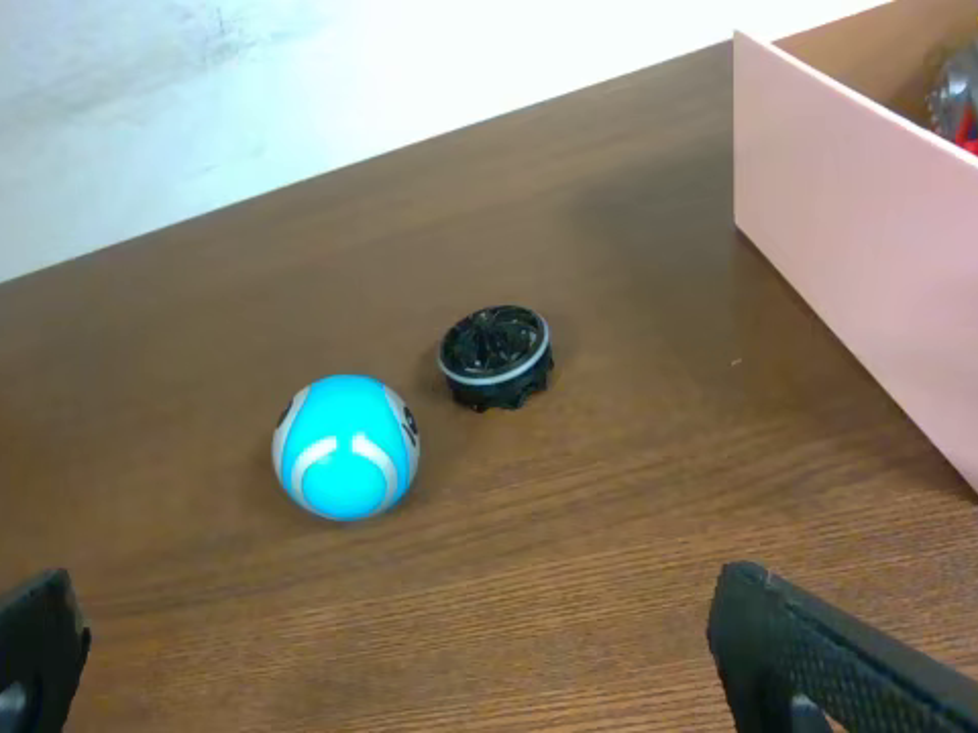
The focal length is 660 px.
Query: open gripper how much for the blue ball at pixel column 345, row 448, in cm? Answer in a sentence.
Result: In reality, the blue ball at pixel column 345, row 448 is 5.7 centimeters wide.
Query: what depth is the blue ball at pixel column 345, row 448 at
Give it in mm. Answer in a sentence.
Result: Relative to the camera, the blue ball at pixel column 345, row 448 sits at a depth of 250 millimeters.
